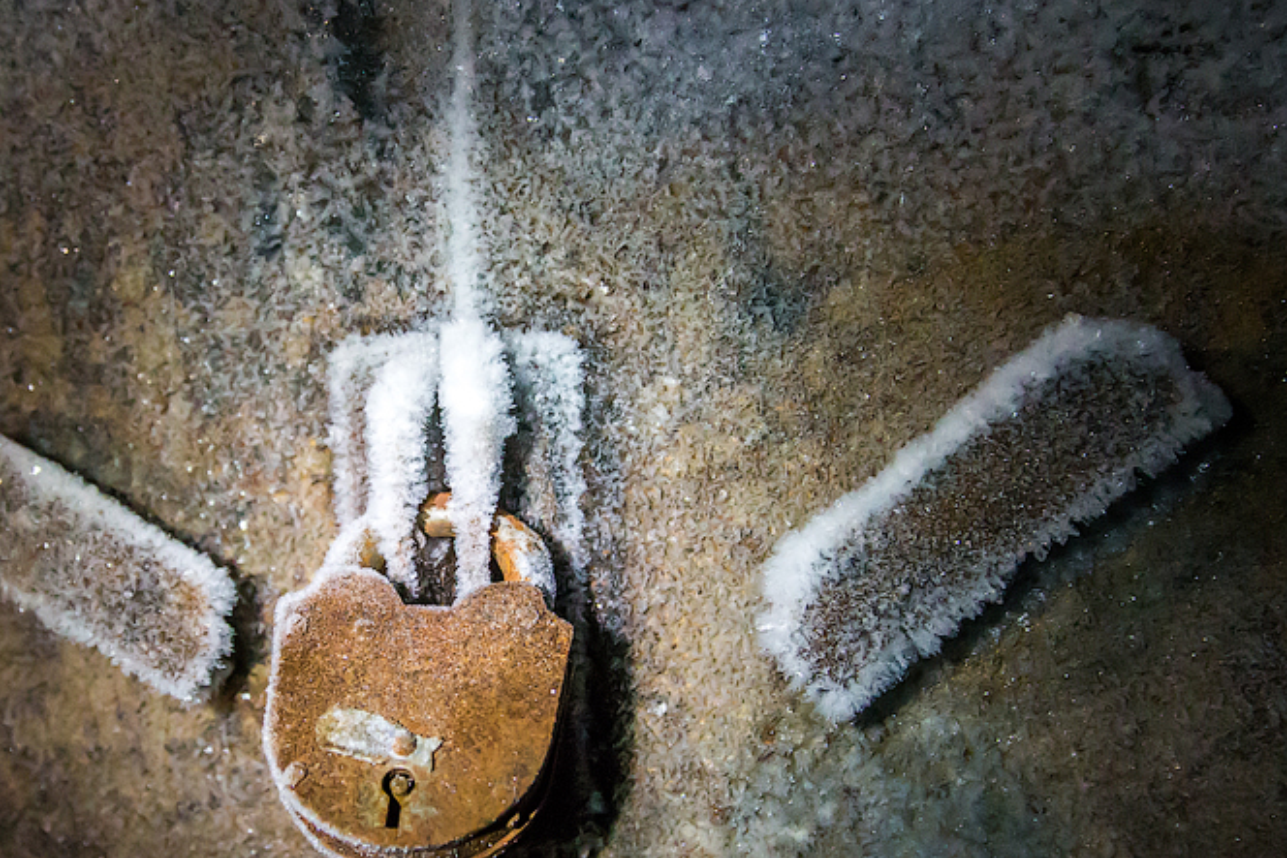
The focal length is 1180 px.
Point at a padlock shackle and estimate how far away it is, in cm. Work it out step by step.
Location: (437, 523)
Opposite edges: (336, 539), (551, 554)
Span in pixels = √((551 − 336)² + (554 − 539)²) = 216 px
Actual span ≈ 6.1 cm
Depth = focal length × actual span / span in pixels = 1180 × 6.1 / 216 = 33.3 cm
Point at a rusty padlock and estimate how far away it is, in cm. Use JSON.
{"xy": [415, 707], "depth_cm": 30.1}
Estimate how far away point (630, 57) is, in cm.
33.7
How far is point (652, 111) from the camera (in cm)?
34.0
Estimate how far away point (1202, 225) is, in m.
0.323
